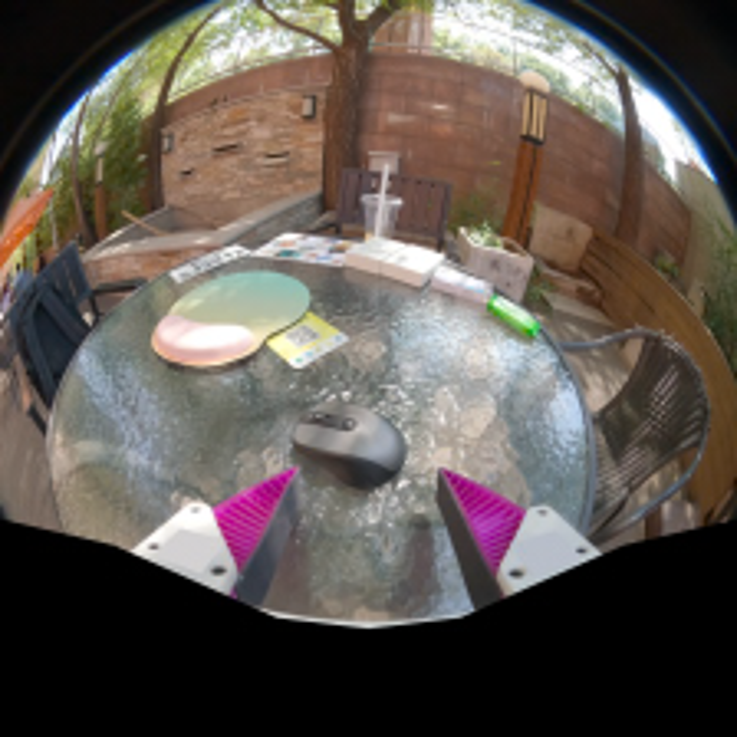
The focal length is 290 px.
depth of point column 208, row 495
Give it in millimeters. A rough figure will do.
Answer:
Roughly 186 millimetres.
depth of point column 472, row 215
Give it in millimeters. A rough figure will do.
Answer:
Roughly 2896 millimetres.
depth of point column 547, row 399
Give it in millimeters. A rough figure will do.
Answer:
Roughly 296 millimetres.
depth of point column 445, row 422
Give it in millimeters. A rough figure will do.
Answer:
Roughly 264 millimetres.
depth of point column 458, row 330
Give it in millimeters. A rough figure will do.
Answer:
Roughly 382 millimetres.
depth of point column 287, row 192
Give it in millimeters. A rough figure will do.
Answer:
Roughly 2794 millimetres.
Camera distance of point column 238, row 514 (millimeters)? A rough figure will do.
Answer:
Around 96 millimetres.
